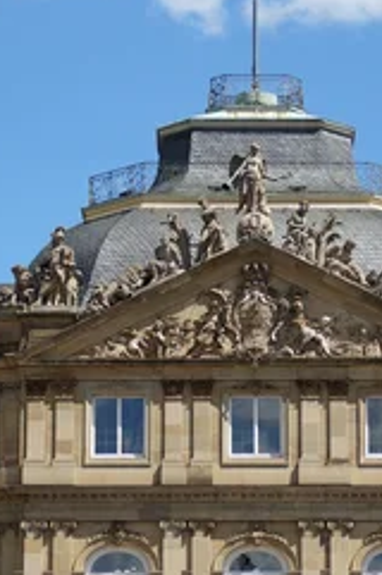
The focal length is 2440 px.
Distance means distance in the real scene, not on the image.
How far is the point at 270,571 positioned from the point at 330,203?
36.7ft

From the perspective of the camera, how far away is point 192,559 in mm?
59980

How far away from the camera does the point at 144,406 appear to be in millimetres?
60942

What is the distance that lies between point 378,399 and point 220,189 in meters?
9.04

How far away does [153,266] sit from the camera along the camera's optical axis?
6113 cm

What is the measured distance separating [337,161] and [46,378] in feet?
39.8

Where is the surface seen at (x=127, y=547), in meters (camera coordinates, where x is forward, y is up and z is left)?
(60.29, -6.43, 1.57)

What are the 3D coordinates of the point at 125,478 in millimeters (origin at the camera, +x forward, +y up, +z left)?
(60435, -4730, 1627)

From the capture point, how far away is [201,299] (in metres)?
61.1

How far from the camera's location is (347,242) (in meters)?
60.7

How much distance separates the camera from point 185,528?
60196mm

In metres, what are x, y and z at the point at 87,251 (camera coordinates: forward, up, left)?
(65.36, 0.95, 2.77)

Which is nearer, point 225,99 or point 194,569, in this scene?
point 194,569

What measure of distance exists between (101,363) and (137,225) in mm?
6057

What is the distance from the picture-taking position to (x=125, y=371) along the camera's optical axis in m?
60.8

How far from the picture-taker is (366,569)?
60181 millimetres

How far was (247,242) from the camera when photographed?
60922 millimetres

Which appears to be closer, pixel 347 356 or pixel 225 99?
pixel 347 356

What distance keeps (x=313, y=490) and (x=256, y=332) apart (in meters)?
4.18

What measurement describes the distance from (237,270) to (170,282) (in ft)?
5.63
